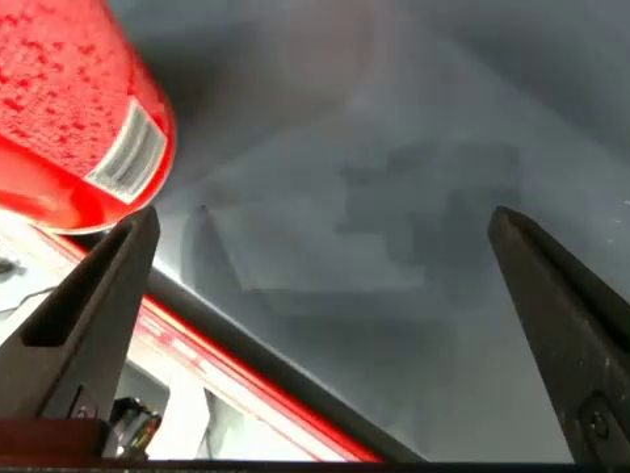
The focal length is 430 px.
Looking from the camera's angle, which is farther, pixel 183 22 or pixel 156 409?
pixel 156 409

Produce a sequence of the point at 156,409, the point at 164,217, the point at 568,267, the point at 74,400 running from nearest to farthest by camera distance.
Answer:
the point at 74,400 → the point at 568,267 → the point at 164,217 → the point at 156,409

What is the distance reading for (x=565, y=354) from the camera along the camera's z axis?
92 mm

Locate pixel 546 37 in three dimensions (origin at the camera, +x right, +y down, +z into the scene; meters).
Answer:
(0.093, -0.080, 0.178)

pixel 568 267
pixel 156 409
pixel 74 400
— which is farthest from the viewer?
pixel 156 409

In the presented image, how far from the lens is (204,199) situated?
6.04 inches

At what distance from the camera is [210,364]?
15.1cm

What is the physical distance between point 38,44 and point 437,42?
0.14m

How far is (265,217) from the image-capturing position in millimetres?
156

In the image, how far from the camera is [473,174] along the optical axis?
16.8 cm

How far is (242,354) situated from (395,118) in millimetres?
104

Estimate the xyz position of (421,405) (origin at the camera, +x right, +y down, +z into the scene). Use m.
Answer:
(0.038, 0.060, 0.155)

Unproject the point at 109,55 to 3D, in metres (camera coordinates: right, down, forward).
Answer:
(-0.053, -0.046, 0.107)

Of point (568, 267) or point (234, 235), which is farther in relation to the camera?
point (234, 235)

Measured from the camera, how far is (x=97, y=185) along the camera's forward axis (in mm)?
125

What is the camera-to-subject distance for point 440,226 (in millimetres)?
164

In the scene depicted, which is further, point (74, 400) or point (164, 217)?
point (164, 217)

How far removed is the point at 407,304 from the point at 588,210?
0.08 metres

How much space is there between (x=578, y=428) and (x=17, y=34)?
0.13 m

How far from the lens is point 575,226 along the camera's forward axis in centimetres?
17.1

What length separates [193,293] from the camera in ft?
0.49

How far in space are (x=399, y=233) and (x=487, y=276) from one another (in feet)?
0.12

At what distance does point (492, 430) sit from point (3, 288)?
3.939 feet
